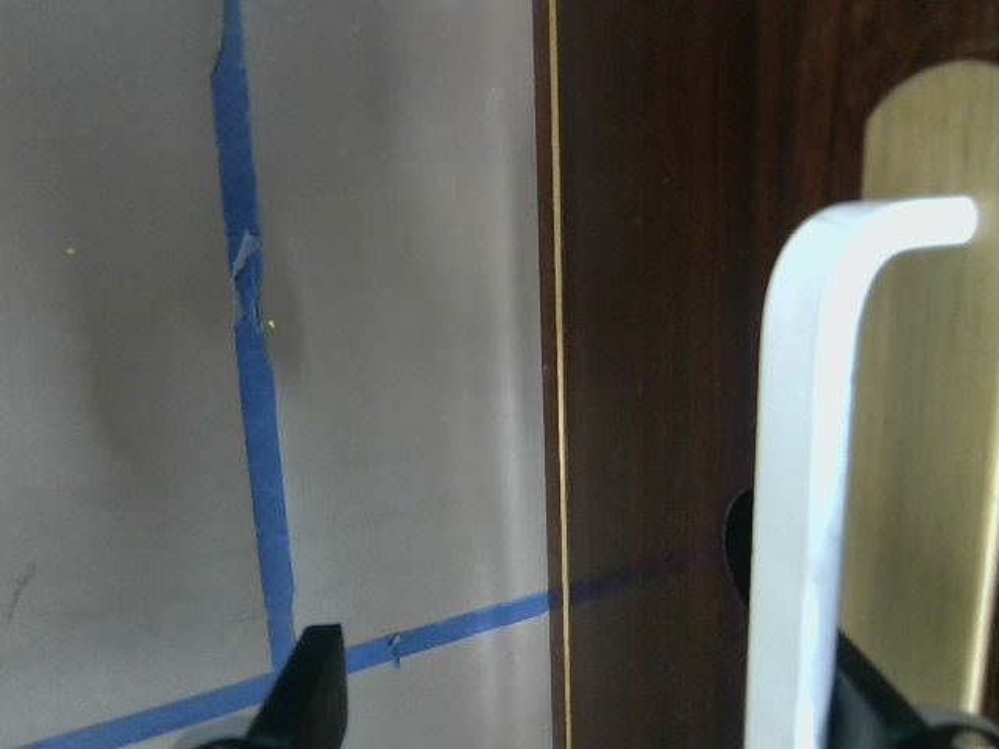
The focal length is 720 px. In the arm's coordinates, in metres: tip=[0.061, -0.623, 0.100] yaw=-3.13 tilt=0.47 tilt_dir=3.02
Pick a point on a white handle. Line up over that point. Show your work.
White handle: pixel (806, 470)
Where the gripper would land: (405, 499)
Offset right in the image: about 0.018 m
Offset up in the image: about 0.049 m
Image right, in the arm's axes = (cos(yaw), sin(yaw)) = (cos(-3.13), sin(-3.13)) = (-1.000, -0.012)
Image up, in the arm's axes = (-sin(yaw), cos(yaw)) = (0.012, -1.000)
Move = offset right * image right + offset up * image up = 0.018 * (-1.000, -0.012) + 0.049 * (0.012, -1.000) = (-0.017, -0.049) m
New position = tip + move = (0.061, -0.623) + (-0.017, -0.049) = (0.044, -0.672) m
Distance to move = sqrt((-0.017)^2 + (-0.049)^2) = 0.052 m
Already lined up (within 0.02 m)? 0.052 >= 0.02, so no
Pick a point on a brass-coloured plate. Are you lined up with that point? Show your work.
Brass-coloured plate: pixel (937, 314)
Where the gripper would land: (405, 499)
Offset right in the image: about 0.053 m
Offset up in the image: about 0.071 m
Image right, in the arm's axes = (cos(yaw), sin(yaw)) = (cos(-3.13), sin(-3.13)) = (-1.000, -0.012)
Image up, in the arm's axes = (-sin(yaw), cos(yaw)) = (0.012, -1.000)
Move = offset right * image right + offset up * image up = 0.053 * (-1.000, -0.012) + 0.071 * (0.012, -1.000) = (-0.052, -0.072) m
New position = tip + move = (0.061, -0.623) + (-0.052, -0.072) = (0.009, -0.695) m
Distance to move = sqrt((-0.052)^2 + (-0.072)^2) = 0.089 m
Lined up (within 0.02 m)? 0.089 >= 0.02, so no
